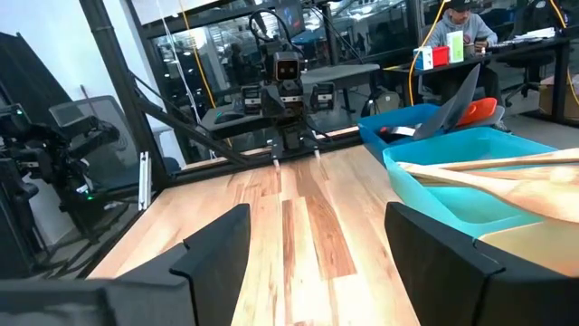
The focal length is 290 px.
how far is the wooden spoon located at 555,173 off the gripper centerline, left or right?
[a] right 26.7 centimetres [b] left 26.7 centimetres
a
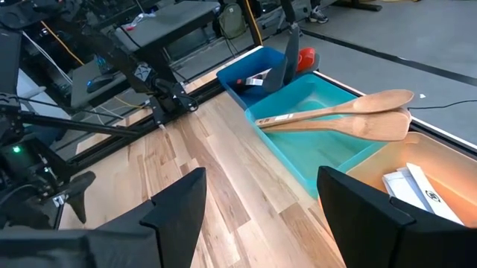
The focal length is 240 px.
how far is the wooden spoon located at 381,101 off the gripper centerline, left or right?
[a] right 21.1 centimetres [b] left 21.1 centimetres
a
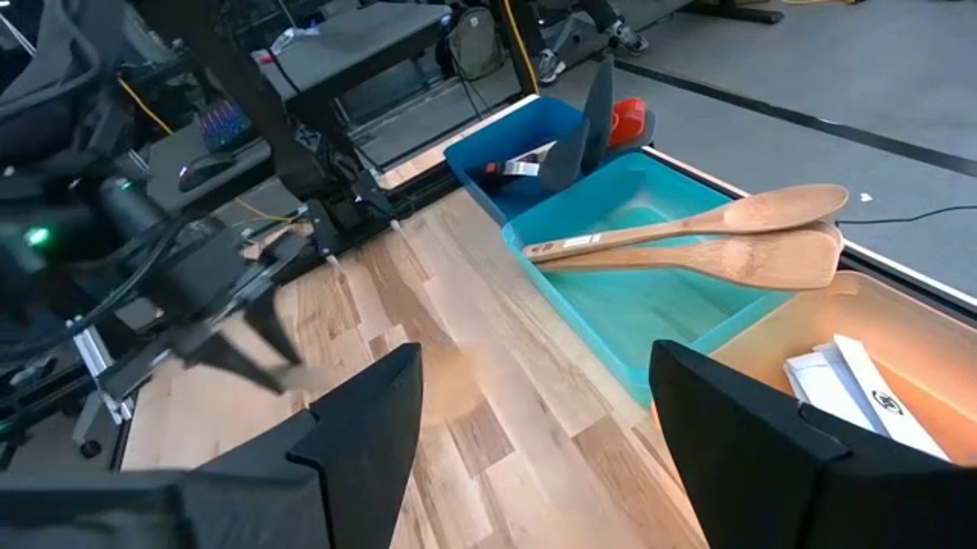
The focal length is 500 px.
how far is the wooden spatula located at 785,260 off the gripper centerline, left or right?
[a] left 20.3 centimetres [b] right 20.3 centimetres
b
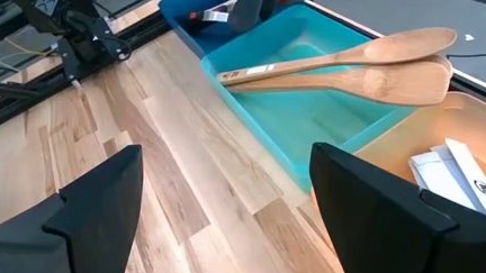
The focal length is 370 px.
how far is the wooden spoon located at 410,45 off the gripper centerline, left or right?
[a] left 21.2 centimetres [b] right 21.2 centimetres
b
